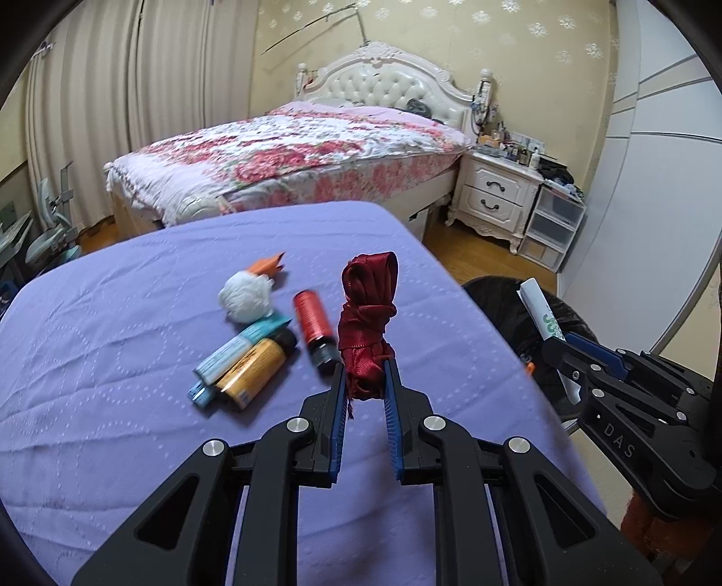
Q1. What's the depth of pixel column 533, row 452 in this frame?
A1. 5.7 centimetres

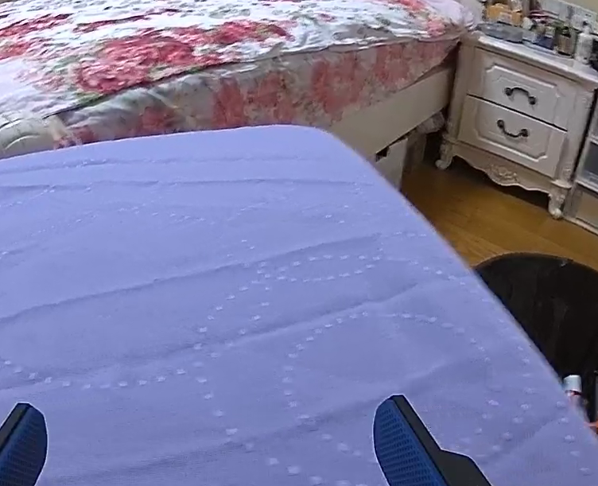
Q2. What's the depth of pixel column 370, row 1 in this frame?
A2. 134.9 centimetres

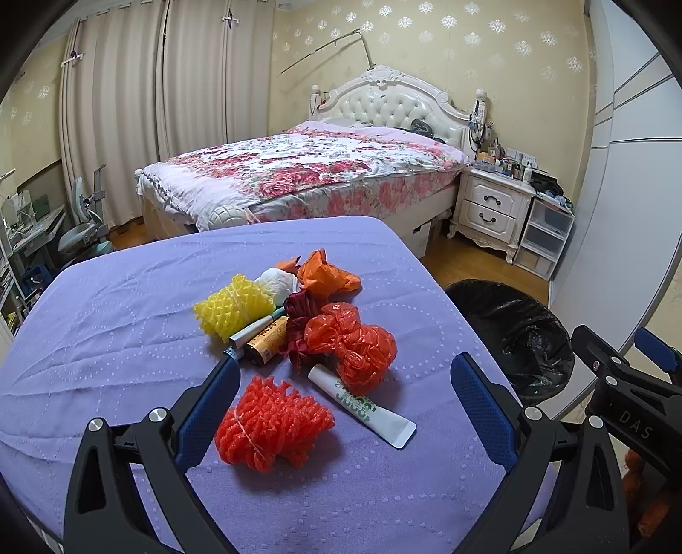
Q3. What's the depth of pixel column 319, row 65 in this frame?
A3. 217.5 centimetres

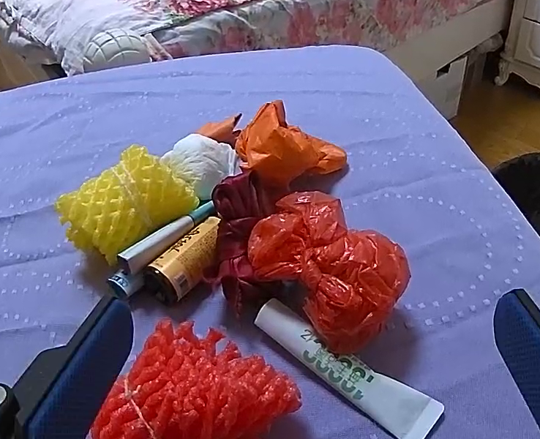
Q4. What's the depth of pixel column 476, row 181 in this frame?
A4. 28.3 centimetres

